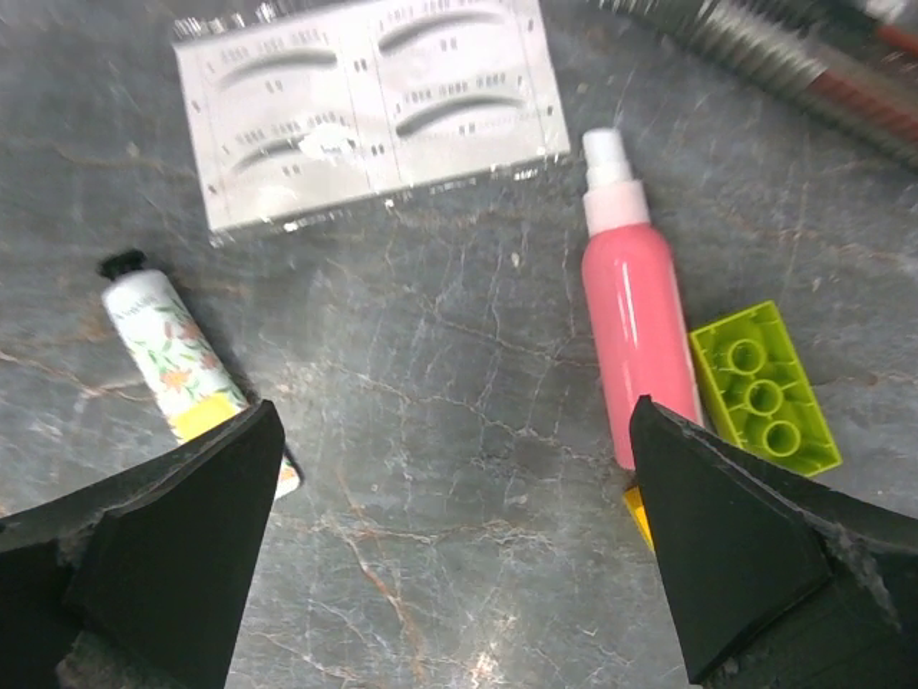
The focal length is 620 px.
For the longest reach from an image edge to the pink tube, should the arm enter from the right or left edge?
Left.

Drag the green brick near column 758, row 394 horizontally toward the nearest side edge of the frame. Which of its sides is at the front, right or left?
Right.

